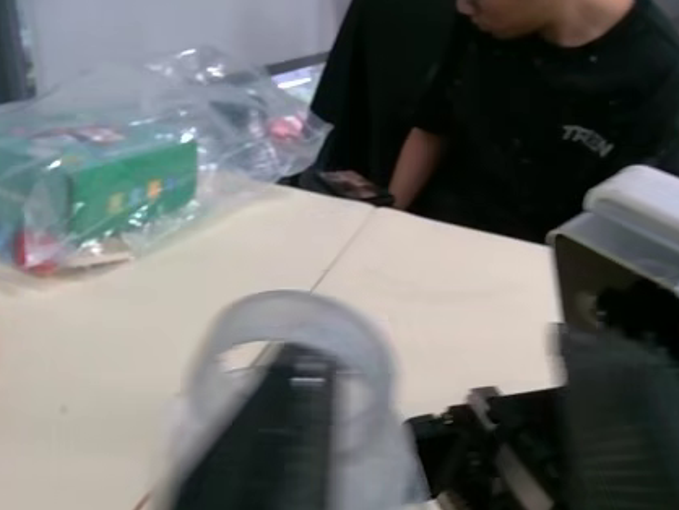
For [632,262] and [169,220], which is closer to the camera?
[632,262]

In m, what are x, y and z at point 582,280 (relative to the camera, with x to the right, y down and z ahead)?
(0.054, 0.006, 0.138)

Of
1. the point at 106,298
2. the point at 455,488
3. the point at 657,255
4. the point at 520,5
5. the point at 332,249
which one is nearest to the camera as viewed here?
the point at 657,255

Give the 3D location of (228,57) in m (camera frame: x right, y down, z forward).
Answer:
(-0.110, -0.198, 0.667)

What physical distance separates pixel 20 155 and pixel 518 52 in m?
0.735

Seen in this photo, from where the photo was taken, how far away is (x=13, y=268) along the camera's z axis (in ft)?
1.708

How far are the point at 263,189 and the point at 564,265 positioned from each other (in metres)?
0.570

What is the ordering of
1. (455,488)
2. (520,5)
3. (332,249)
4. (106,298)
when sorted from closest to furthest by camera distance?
(455,488)
(106,298)
(332,249)
(520,5)

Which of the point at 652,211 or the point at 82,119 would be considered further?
the point at 82,119

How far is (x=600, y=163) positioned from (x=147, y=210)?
0.689 m

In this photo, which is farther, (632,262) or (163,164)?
(163,164)

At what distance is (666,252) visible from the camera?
12.1 centimetres

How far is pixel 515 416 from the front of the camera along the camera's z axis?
0.150m

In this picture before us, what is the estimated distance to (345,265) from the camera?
0.582 meters

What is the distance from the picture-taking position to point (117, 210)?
1.765 feet

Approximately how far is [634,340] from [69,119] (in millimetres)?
527

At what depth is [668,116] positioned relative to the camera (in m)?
0.894

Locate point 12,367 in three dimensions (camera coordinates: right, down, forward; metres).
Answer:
(-0.206, 0.072, 0.416)

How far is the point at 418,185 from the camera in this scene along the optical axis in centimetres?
121.0

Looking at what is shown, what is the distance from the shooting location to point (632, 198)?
13.1 centimetres

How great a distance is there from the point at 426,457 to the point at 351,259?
43.8cm

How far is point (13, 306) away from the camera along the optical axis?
1.565 ft

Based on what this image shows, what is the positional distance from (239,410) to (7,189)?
48.1 cm
